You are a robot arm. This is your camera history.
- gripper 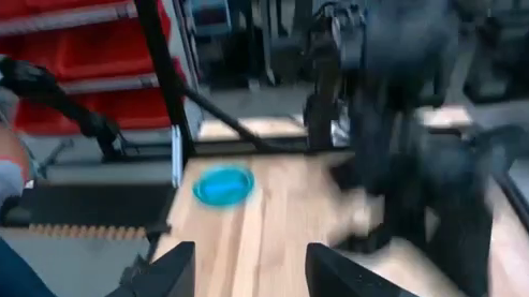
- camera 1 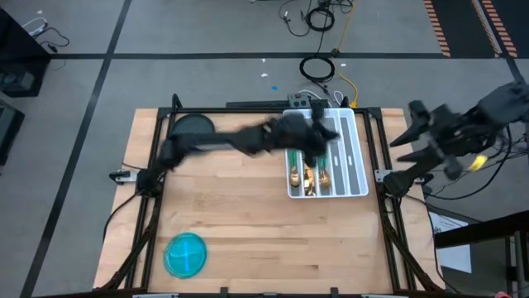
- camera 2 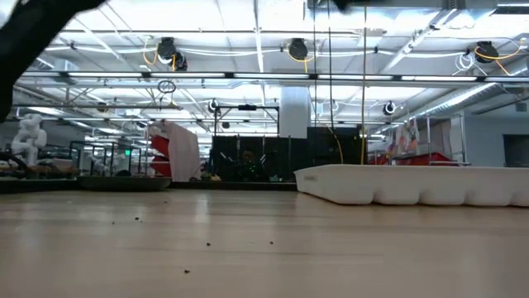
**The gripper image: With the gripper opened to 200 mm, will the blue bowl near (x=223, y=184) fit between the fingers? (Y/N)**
Y

